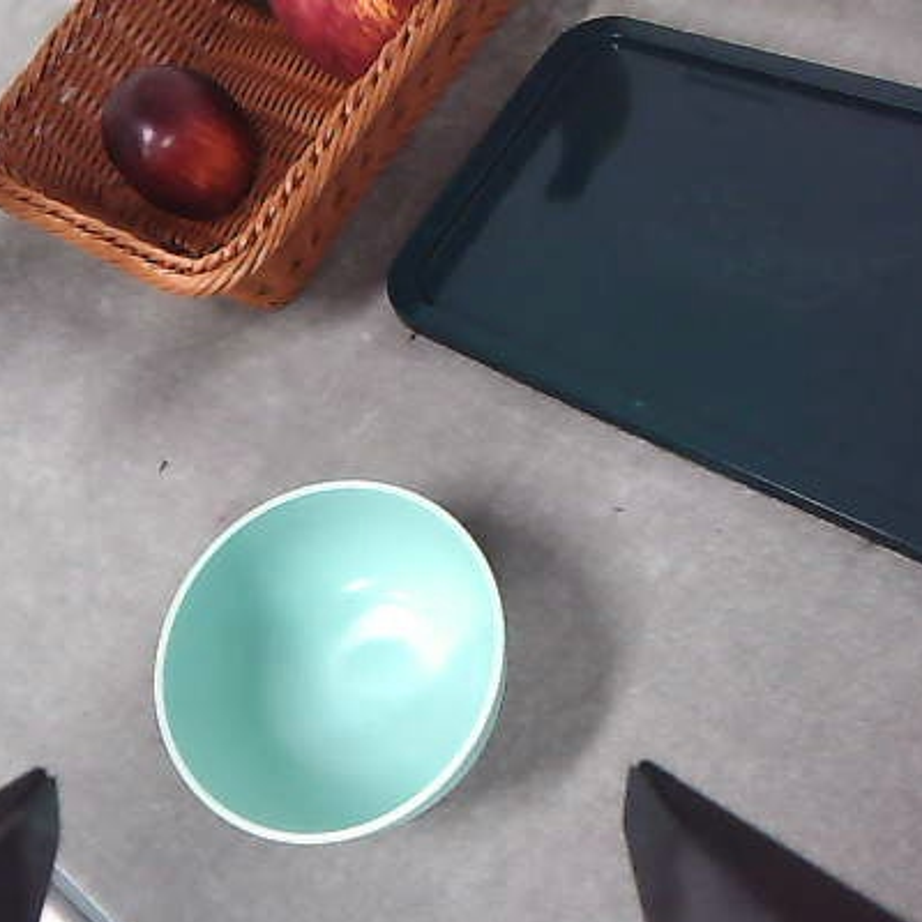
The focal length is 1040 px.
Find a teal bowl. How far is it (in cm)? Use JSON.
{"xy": [335, 635], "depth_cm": 39.0}
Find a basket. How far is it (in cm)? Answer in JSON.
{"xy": [330, 132], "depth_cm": 40.4}
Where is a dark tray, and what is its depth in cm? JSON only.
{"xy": [775, 263], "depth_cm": 38.0}
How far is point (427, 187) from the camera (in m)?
0.46
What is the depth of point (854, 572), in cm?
33.3
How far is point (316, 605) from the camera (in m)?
0.39
